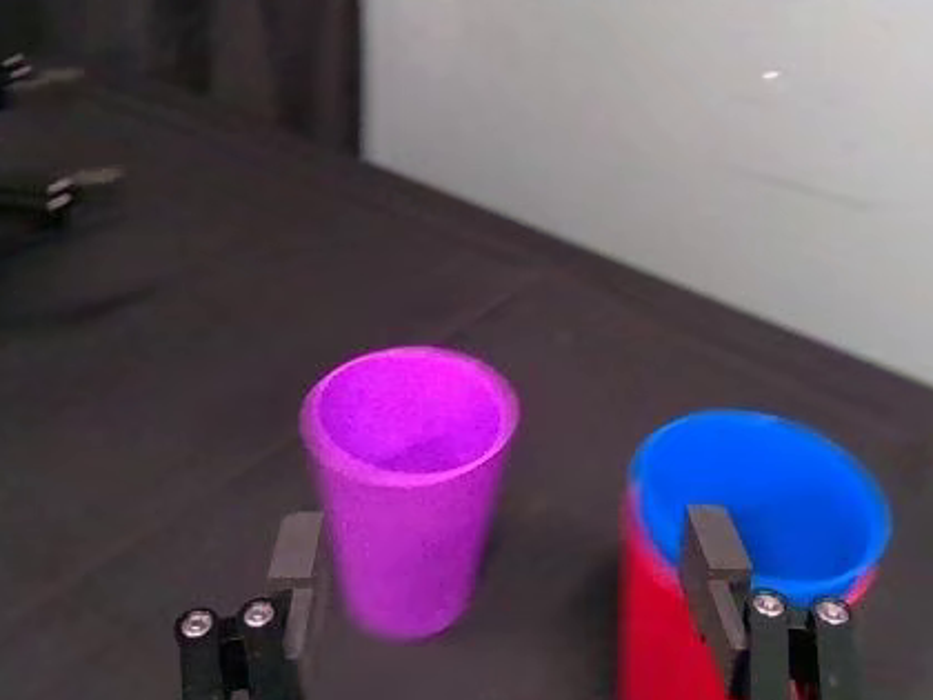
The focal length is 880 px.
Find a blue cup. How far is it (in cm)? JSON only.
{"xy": [807, 510], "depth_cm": 25.4}
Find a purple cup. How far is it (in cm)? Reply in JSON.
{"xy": [407, 427], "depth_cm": 31.1}
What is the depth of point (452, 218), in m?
0.568
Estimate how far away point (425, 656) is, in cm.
29.0
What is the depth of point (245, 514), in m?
0.342
